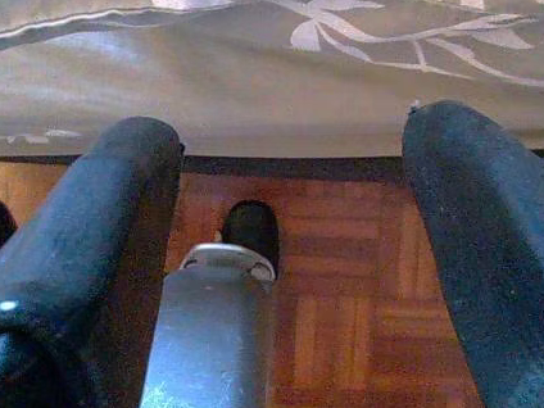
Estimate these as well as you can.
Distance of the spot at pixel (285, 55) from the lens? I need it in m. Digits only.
0.237
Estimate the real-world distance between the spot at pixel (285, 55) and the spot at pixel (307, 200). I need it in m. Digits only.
0.464
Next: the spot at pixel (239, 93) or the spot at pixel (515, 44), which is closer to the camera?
spot at pixel (515, 44)
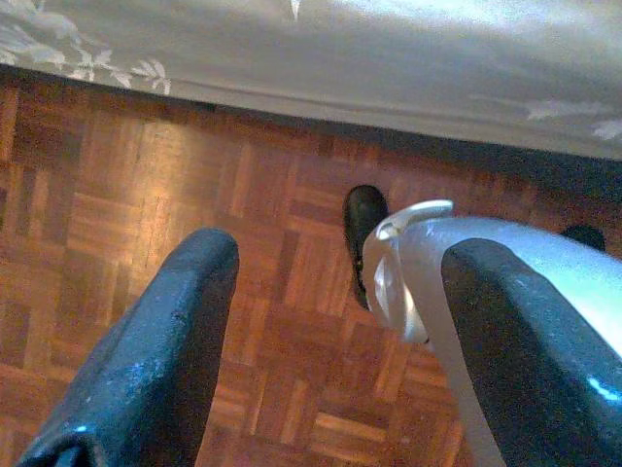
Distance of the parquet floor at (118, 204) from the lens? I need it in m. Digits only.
0.696
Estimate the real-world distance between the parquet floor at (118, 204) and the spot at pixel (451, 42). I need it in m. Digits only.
0.637
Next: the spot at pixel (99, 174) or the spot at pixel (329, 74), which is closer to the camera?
spot at pixel (329, 74)
